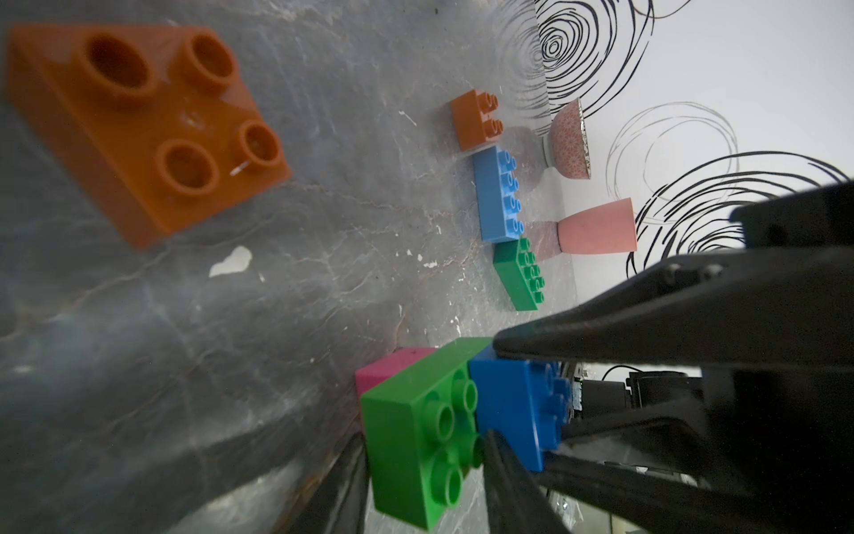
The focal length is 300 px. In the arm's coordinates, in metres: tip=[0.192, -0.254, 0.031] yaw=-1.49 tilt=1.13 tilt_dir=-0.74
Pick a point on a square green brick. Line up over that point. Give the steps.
Square green brick: at (416, 407)
Spot straight below the gripper: (423, 439)
Offset right in the picture ≈ -0.020 m
Offset up in the picture ≈ 0.014 m
Picture right, in the arm's axes = (cos(yaw), sin(yaw)) = (cos(-1.49), sin(-1.49)) = (0.081, -0.997)
Picture up, in the arm's axes = (-sin(yaw), cos(yaw)) = (0.997, 0.081)
Move = offset right × picture right + offset up × picture up = -0.020 × (0.081, -0.997) + 0.014 × (0.997, 0.081) = (0.012, 0.021) m
New position = tip + move = (0.192, -0.254) + (0.012, 0.021) = (0.204, -0.233) m
Distance to move = √(0.012² + 0.021²) = 0.024 m
Already lined up (within 0.02 m)? 0.024 ≥ 0.02, so no
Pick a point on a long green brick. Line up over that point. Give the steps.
Long green brick: at (518, 273)
Spot straight below the gripper: (423, 439)
Offset right in the picture ≈ 0.153 m
Offset up in the picture ≈ 0.076 m
Picture right, in the arm's axes = (cos(yaw), sin(yaw)) = (cos(-1.49), sin(-1.49)) = (0.081, -0.997)
Picture up, in the arm's axes = (-sin(yaw), cos(yaw)) = (0.997, 0.081)
Move = offset right × picture right + offset up × picture up = 0.153 × (0.081, -0.997) + 0.076 × (0.997, 0.081) = (0.088, -0.146) m
New position = tip + move = (0.192, -0.254) + (0.088, -0.146) = (0.280, -0.400) m
Distance to move = √(0.088² + (-0.146)²) = 0.170 m
Already lined up (within 0.02 m)? 0.170 ≥ 0.02, so no
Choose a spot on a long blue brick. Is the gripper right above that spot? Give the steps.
Long blue brick: at (498, 193)
Spot straight below the gripper: (423, 439)
Offset right in the picture ≈ 0.114 m
Offset up in the picture ≈ 0.125 m
Picture right, in the arm's axes = (cos(yaw), sin(yaw)) = (cos(-1.49), sin(-1.49)) = (0.081, -0.997)
Picture up, in the arm's axes = (-sin(yaw), cos(yaw)) = (0.997, 0.081)
Move = offset right × picture right + offset up × picture up = 0.114 × (0.081, -0.997) + 0.125 × (0.997, 0.081) = (0.134, -0.104) m
New position = tip + move = (0.192, -0.254) + (0.134, -0.104) = (0.326, -0.358) m
Distance to move = √(0.134² + (-0.104)²) = 0.170 m
Lined up (within 0.02 m)? 0.170 ≥ 0.02, so no
